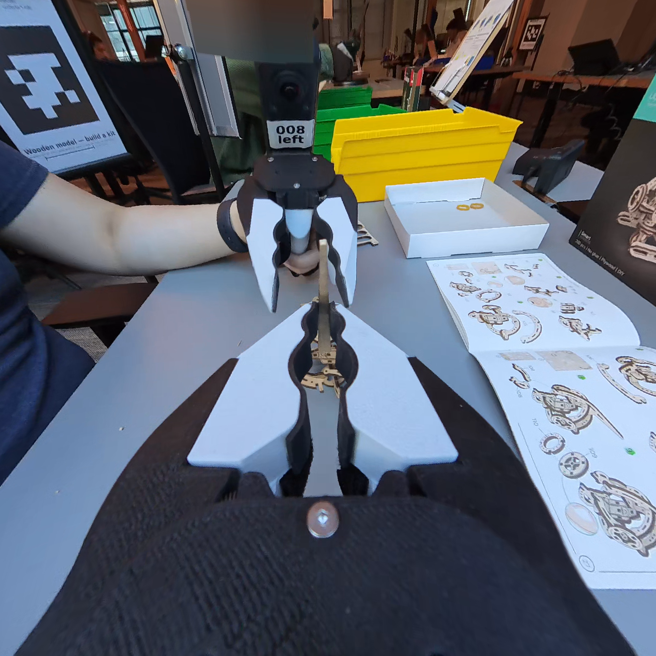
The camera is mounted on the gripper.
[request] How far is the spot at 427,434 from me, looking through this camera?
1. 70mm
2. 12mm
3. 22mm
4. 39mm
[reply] 1. 70mm
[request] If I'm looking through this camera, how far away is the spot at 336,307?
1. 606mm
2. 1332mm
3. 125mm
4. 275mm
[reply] 3. 125mm
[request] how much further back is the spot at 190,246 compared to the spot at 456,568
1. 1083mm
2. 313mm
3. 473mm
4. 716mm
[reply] 2. 313mm
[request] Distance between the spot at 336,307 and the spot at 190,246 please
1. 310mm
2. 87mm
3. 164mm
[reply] 1. 310mm
